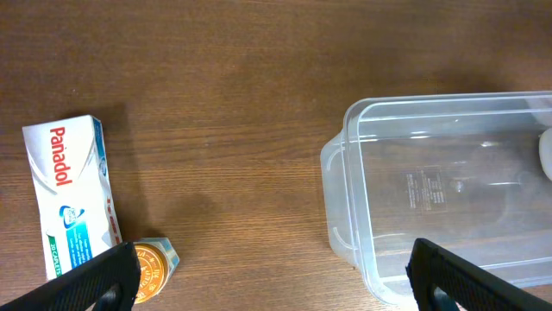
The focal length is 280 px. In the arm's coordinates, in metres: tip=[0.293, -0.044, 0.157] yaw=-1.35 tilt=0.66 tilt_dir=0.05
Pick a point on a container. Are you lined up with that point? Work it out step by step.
Container: pixel (434, 176)
Going straight down, the gripper lands at: (251, 226)
Gap right in the picture: about 0.192 m
Gap up in the picture: about 0.053 m
Picture right, in the arm's axes = (cos(yaw), sin(yaw)) = (cos(-1.35), sin(-1.35)) = (0.219, -0.976)
Picture up, in the arm's axes = (-sin(yaw), cos(yaw)) = (0.976, 0.219)
Move = gap right * picture right + gap up * picture up = 0.192 * (0.219, -0.976) + 0.053 * (0.976, 0.219) = (0.094, -0.176) m
Target = tip + move = (0.293, -0.044) + (0.094, -0.176) = (0.387, -0.220) m
Length of the move = sqrt(0.094^2 + (-0.176)^2) = 0.200 m
Lined up (within 0.02 m)? 0.200 >= 0.02, so no
